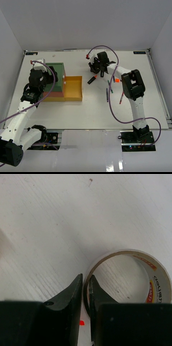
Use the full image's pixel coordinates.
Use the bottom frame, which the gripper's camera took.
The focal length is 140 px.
Along the camera's viewing axis, the matte white tabletop seen at x=49, y=217 is 17.1cm out.
The distance of the spot at pixel x=81, y=240 from the matte white tabletop seen at x=49, y=217 is about 4.7cm.
The spot at pixel x=114, y=216 appears at a camera distance of 17.2cm.
The range from the camera to the spot at pixel x=53, y=194 is 17.1cm.
In the depth comparison of the spot at pixel x=81, y=240 and the spot at pixel x=169, y=288, the closer one is the spot at pixel x=169, y=288.
From where the picture was taken, the spot at pixel x=171, y=277 is about 17.4cm away.
The vector from the spot at pixel x=114, y=216 to the spot at pixel x=171, y=277 has a length of 10.6cm.
